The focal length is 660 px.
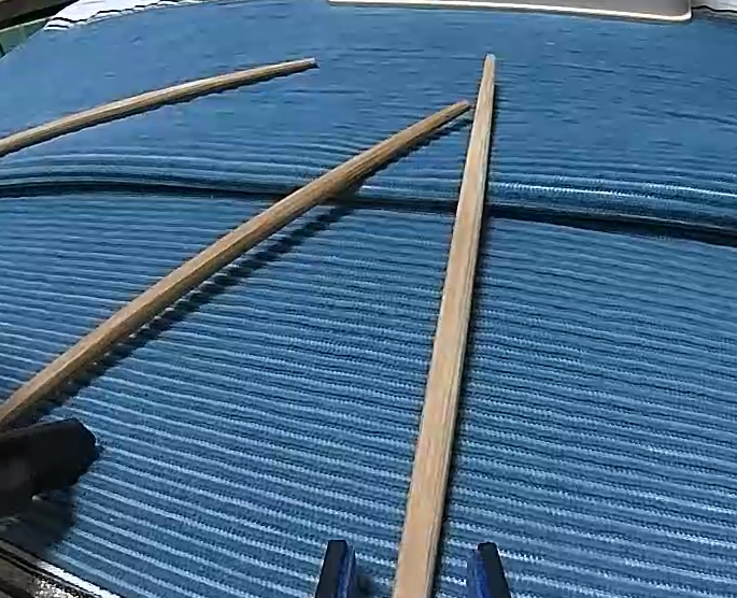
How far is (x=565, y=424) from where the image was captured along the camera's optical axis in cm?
14.4

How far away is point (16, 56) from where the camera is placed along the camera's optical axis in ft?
1.352

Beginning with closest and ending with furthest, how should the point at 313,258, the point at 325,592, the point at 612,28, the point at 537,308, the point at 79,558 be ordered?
the point at 325,592, the point at 79,558, the point at 537,308, the point at 313,258, the point at 612,28

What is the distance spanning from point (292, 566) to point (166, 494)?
0.124 ft

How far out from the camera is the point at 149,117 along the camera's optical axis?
26.9 cm

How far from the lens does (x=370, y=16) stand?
1.051 ft

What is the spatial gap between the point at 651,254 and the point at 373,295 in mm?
80

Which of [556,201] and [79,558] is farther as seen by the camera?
[556,201]

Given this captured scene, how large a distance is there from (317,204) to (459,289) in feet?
0.225

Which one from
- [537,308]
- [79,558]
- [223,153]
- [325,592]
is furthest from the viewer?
[223,153]

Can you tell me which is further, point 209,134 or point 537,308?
point 209,134

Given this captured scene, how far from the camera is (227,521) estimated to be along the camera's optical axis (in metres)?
0.140

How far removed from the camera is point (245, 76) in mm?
278

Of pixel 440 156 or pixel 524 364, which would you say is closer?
pixel 524 364

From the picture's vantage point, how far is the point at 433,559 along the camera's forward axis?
4.80 inches

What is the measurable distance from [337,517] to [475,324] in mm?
62

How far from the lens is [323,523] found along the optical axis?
136 millimetres

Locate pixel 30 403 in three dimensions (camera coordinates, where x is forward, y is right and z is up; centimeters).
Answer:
(16.9, -9.6, -2.7)

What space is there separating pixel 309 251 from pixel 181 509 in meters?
0.088

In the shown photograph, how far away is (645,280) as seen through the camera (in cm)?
17.1

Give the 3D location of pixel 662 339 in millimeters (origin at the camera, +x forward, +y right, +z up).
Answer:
(156, 74, -9)

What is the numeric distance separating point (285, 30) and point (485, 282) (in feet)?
0.697

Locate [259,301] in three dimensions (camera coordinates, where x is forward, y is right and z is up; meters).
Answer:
(0.188, -0.031, 0.000)
